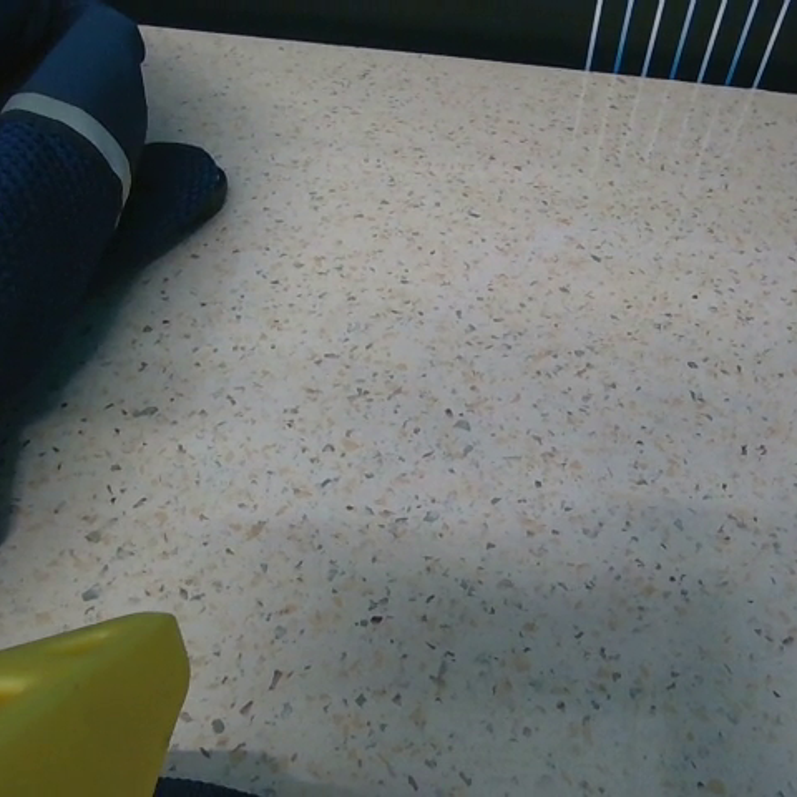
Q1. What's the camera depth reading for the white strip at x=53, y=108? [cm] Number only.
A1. 20.4

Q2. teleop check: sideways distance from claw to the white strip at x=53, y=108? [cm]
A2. 14.3 to the left

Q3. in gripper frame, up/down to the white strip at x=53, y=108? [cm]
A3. 6.6 up

